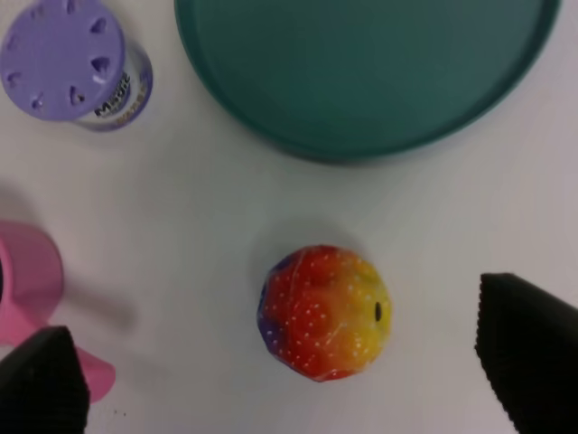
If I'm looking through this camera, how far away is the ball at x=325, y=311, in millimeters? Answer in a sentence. From the lens, the ball at x=325, y=311 is about 255 millimeters away.
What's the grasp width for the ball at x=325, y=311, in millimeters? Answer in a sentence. The true width of the ball at x=325, y=311 is 66 millimeters.
